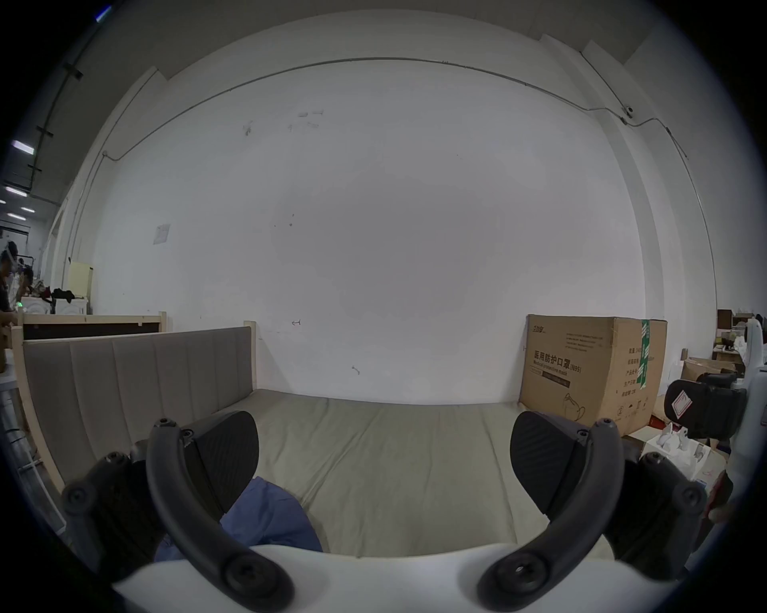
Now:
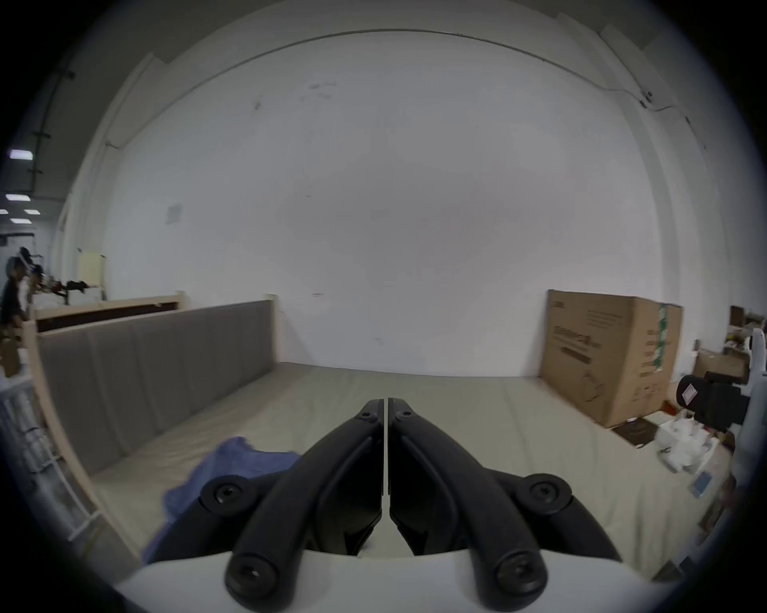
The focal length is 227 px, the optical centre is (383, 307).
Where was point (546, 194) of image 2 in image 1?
[524, 219]
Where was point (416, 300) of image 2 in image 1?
[393, 329]
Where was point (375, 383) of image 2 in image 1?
[350, 412]
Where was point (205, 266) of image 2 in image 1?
[188, 288]
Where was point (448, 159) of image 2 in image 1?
[426, 187]
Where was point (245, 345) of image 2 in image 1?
[221, 370]
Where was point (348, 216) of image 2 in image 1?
[327, 244]
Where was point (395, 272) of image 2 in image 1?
[371, 301]
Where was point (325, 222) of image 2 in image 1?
[304, 250]
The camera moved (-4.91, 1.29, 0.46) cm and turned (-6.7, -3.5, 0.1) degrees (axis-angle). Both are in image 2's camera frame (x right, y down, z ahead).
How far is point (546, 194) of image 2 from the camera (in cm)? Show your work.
In image 1: (524, 219)
Lens distortion: too large to triangulate
Estimated depth: about 98.0 cm
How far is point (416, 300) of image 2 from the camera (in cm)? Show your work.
In image 1: (393, 329)
Lens distortion: small
Without the rotation = (393, 329) rotated by (6.7, 3.5, -0.1) degrees = (407, 302)
Shift in x = 407 - 416 = -9 px, too small to triangulate
Estimated depth: about 112.1 cm
